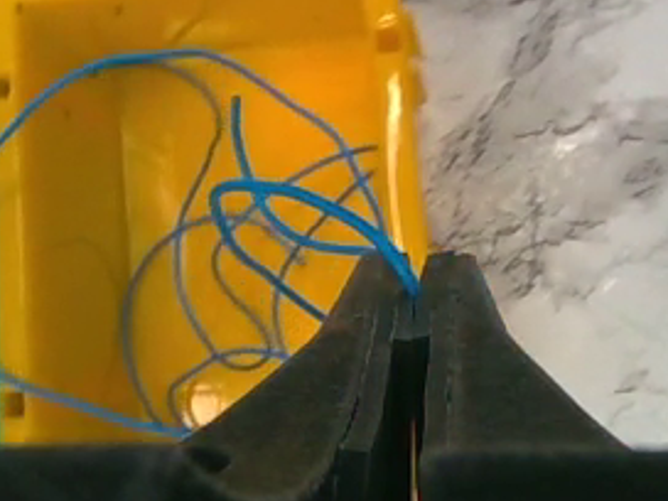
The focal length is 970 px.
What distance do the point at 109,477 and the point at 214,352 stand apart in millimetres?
313

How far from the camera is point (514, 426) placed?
8.3cm

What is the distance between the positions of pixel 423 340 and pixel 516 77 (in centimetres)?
24.9

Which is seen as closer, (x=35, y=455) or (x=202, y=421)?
(x=35, y=455)

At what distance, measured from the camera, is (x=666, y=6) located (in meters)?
0.330

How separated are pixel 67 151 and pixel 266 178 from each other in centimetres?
6.9

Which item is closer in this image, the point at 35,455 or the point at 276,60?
the point at 35,455

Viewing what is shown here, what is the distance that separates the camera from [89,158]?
328 mm

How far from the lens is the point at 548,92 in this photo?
1.103 feet

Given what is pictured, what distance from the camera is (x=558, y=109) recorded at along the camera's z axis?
0.335 metres

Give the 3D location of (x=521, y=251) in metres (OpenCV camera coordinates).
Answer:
(0.066, 0.000, 0.335)

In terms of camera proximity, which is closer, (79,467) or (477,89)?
(79,467)

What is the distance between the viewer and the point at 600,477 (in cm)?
3.3

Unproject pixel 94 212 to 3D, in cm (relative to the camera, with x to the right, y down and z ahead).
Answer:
(-7.7, -1.3, 32.7)

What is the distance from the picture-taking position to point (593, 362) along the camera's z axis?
1.077ft

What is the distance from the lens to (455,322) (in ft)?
0.363

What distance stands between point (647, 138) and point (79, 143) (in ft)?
0.628

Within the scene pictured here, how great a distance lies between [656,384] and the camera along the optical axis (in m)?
0.324

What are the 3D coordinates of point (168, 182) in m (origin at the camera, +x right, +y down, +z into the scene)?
(-0.058, -0.025, 0.353)

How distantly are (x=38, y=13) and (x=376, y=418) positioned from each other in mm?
238

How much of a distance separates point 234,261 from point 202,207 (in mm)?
23
